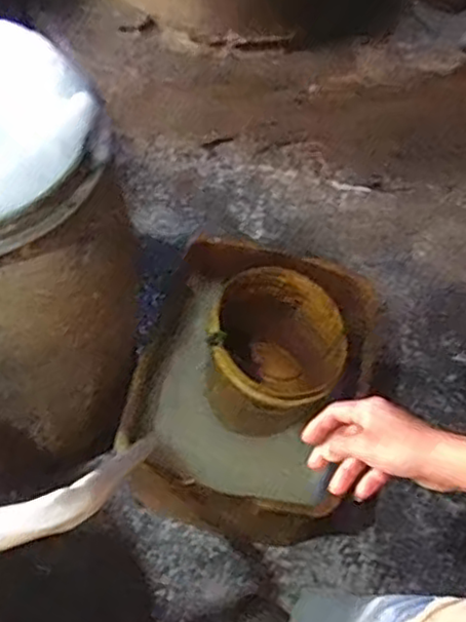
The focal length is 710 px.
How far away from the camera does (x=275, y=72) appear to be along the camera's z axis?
224.6cm

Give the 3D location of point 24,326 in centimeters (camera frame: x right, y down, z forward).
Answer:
(-29.9, 2.3, 99.5)

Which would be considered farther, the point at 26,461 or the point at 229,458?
the point at 229,458

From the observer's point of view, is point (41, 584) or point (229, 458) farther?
point (229, 458)

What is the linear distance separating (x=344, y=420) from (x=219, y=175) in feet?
4.679

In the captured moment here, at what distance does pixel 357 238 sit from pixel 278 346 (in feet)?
1.870

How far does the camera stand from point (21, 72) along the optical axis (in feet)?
3.056

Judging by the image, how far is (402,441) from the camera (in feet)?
1.956

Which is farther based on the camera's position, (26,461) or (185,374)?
(185,374)

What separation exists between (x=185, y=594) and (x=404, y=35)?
6.351 feet

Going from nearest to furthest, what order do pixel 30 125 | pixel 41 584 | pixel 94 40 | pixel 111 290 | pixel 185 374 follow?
pixel 30 125 → pixel 111 290 → pixel 41 584 → pixel 185 374 → pixel 94 40

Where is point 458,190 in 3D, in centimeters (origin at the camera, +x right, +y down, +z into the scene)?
(64.6, -34.6, 211.8)

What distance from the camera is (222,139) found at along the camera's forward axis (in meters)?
2.105

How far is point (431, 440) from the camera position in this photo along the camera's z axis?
1.909ft

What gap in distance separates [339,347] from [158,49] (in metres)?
1.281

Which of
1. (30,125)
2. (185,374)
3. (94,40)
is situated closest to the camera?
(30,125)

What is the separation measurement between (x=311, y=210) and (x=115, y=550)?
1.044 meters

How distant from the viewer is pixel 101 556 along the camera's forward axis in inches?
52.71

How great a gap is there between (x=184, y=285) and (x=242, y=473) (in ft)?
1.353

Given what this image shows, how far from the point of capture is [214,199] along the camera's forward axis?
6.348 feet

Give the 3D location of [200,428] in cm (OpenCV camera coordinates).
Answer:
(-7.0, 24.6, 147.4)

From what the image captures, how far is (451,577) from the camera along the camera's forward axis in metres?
1.431

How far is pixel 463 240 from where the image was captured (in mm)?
1996
